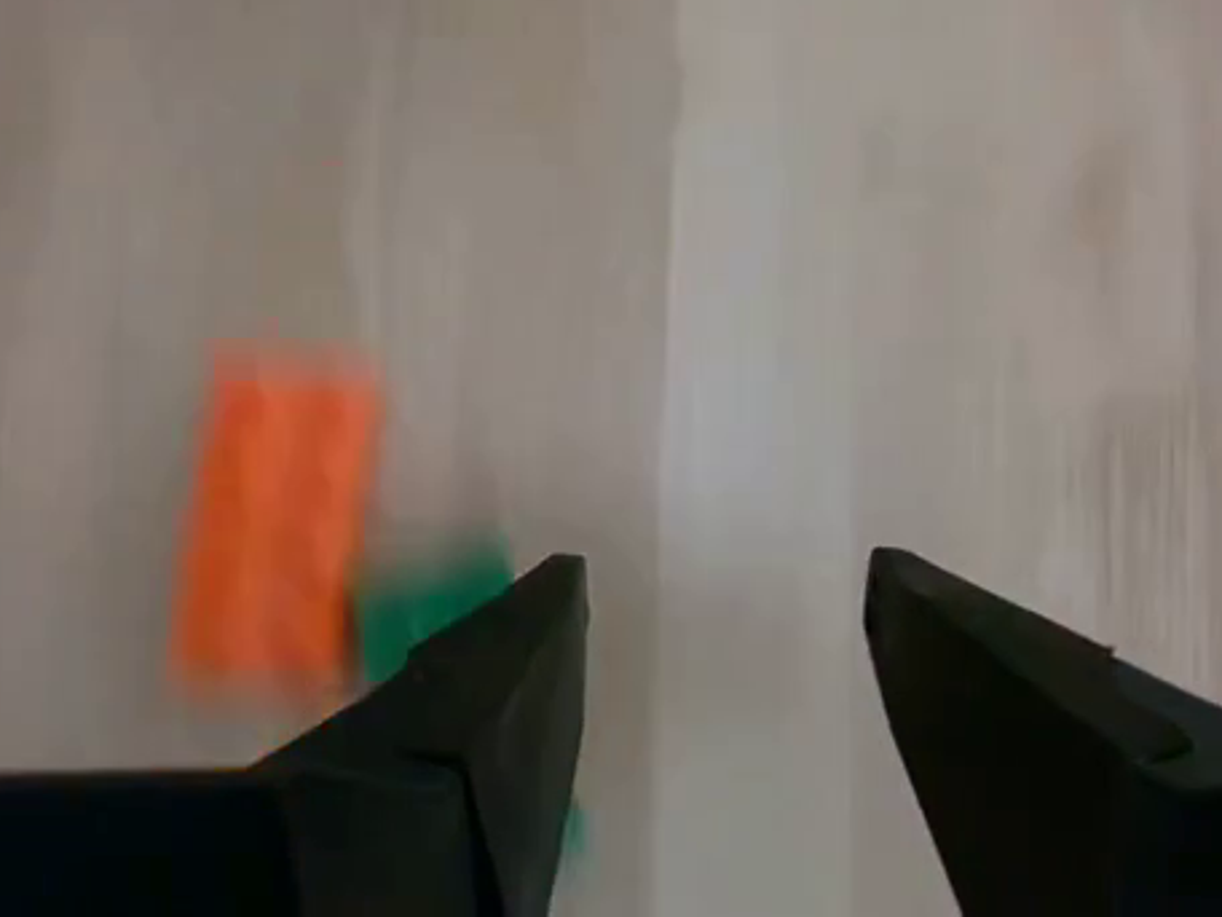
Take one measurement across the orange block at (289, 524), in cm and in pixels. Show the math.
Physical size ~ 3.2 cm
Opposite edges: (189, 514), (362, 532)
Size in pixels = sqrt((362 - 189)**2 + (532 - 514)**2) = 174 px
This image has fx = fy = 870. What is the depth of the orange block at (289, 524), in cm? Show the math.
Distance = focal length * physical size / size in pixels = 870 * 3.2 / 174 = 16.0 cm
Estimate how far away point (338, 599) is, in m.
0.17
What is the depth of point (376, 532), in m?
0.19
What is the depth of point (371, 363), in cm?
19.4
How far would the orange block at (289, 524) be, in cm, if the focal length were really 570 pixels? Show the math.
Distance = focal length * physical size / size in pixels = 570 * 3.2 / 174 = 10.5 cm
